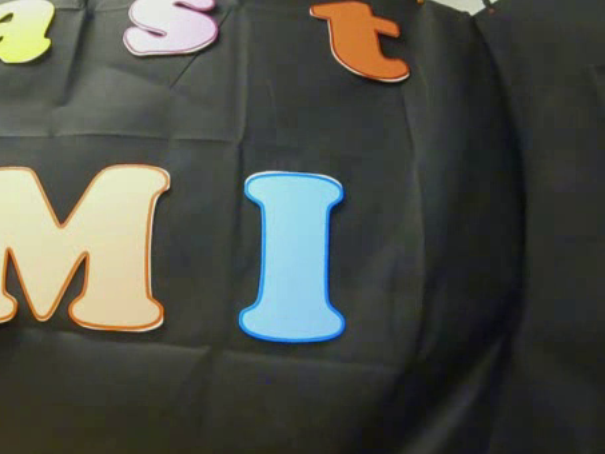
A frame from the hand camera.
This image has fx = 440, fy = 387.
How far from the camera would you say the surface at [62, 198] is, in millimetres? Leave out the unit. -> 667
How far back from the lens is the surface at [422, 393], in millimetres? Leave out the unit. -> 702
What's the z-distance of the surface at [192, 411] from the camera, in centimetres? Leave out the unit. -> 61.6
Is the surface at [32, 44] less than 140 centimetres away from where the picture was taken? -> yes
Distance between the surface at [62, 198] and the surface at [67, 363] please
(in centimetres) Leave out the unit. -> 33.6
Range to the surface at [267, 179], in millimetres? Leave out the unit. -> 734
